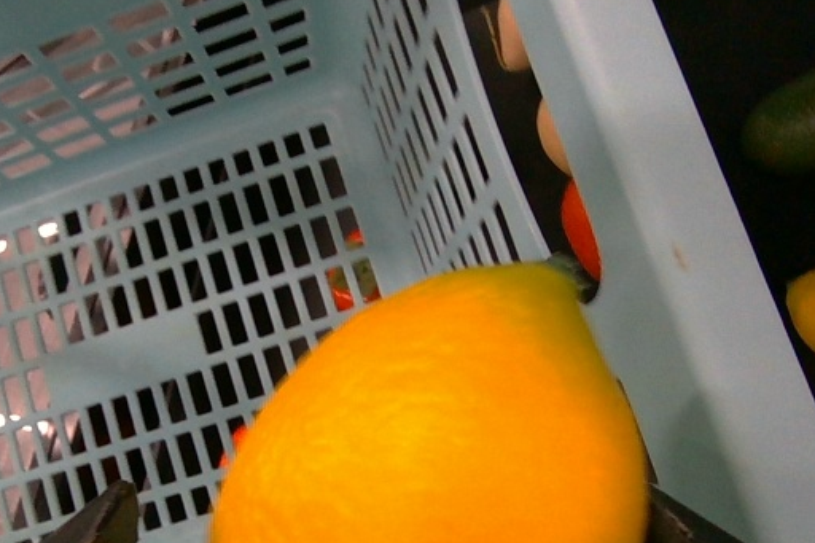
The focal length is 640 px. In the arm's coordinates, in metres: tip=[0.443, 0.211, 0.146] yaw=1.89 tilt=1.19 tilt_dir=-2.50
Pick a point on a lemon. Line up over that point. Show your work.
Lemon: at (428, 499)
Going straight down, the gripper lands at: (374, 506)
Error right in the image ~ 0.019 m
Error up in the image ~ -0.008 m
Image right, in the arm's axes = (cos(yaw), sin(yaw)) = (cos(1.89), sin(1.89)) = (-0.314, 0.949)
Image up, in the arm's axes = (-sin(yaw), cos(yaw)) = (-0.949, -0.314)
Move = error right * image right + error up * image up = 0.019 * (-0.314, 0.949) + (-0.008) * (-0.949, -0.314) = (0.002, 0.021) m
New position = tip + move = (0.443, 0.211) + (0.002, 0.021) = (0.445, 0.232) m
Length of the move = sqrt(0.002**2 + 0.021**2) = 0.021 m
Lined up before the move (within 0.02 m)? 0.021 >= 0.02, so no
